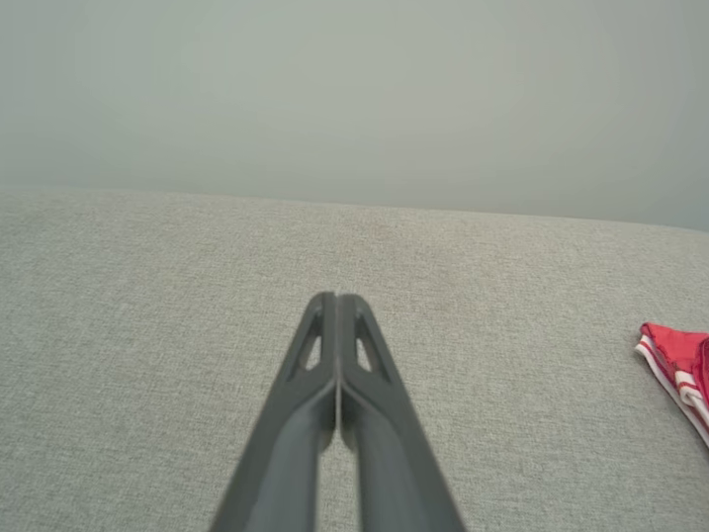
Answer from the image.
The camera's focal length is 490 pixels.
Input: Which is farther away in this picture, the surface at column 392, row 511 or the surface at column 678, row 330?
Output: My answer is the surface at column 678, row 330.
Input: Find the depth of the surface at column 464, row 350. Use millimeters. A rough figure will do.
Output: About 310 millimeters from the camera.
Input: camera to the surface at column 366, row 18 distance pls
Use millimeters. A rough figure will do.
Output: I'd estimate 575 millimeters.
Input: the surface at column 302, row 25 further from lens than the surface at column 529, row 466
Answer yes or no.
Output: yes
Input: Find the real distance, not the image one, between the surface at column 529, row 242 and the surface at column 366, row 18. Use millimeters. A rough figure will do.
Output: They're about 337 millimeters apart.
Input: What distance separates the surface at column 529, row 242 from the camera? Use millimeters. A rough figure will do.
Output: Depth: 436 millimeters.
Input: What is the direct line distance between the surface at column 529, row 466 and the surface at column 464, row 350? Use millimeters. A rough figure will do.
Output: Straight line: 80 millimeters.
